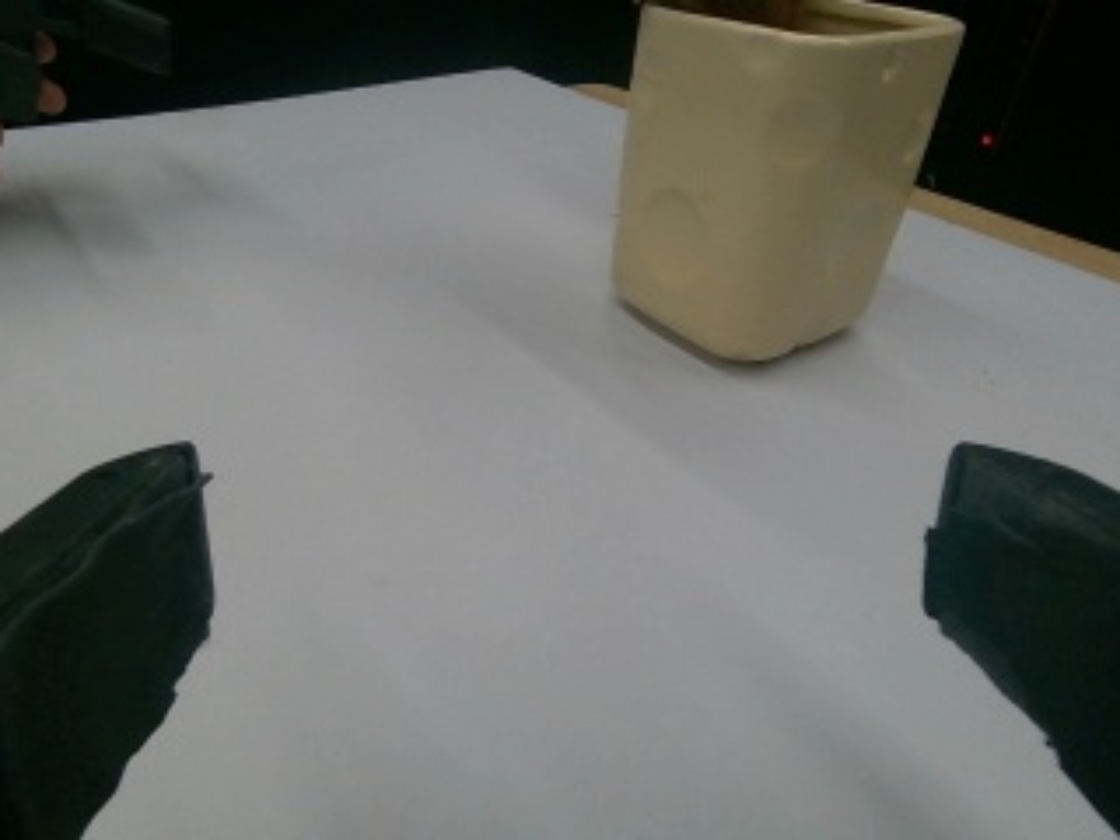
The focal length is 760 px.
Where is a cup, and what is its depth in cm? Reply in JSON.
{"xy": [778, 166], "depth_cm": 22.6}
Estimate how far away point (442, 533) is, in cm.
20.6
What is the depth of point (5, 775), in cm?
5.7
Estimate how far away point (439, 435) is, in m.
0.24
